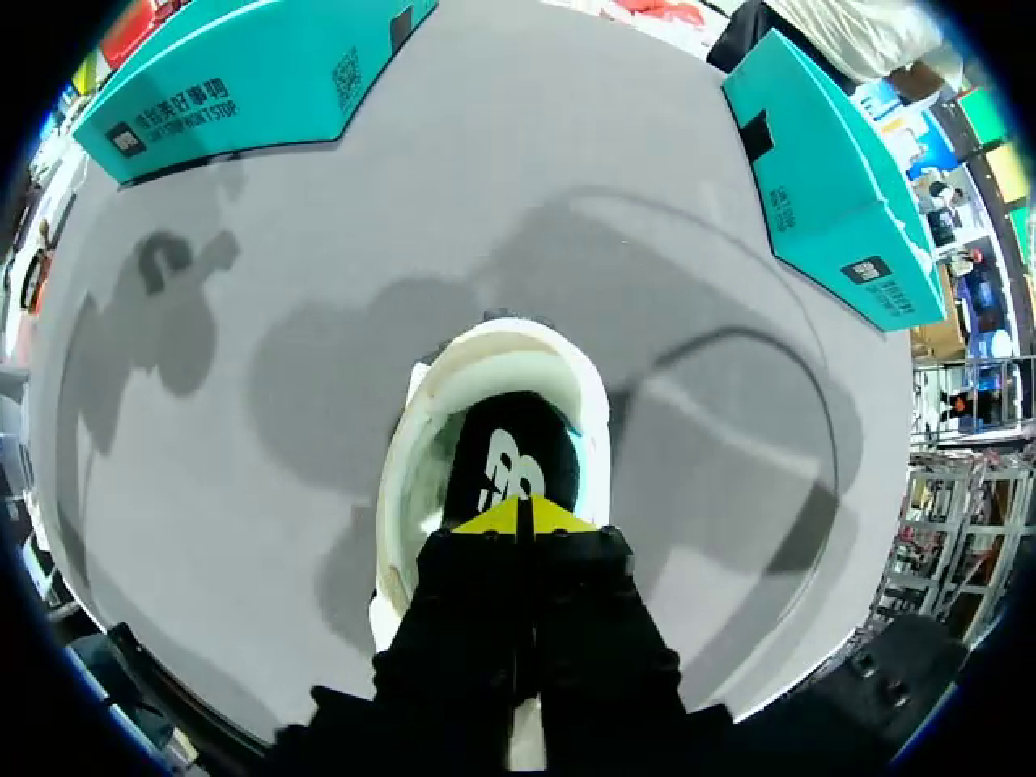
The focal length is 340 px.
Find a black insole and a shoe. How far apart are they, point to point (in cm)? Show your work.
Black insole: at (515, 452), depth ≈ 12.3 cm
Shoe: at (447, 462), depth ≈ 11.7 cm
Difference across the image ≈ 2.4 cm
Depth difference = 12.3 - 11.7 = 0.6 cm
Straight-line distance = sqrt(difference across the image^2 + depth difference^2) = sqrt(2.4^2 + 0.6^2) = 2.5 cm
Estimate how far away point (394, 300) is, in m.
0.190
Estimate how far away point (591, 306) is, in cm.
21.4
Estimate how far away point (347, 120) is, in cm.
18.7
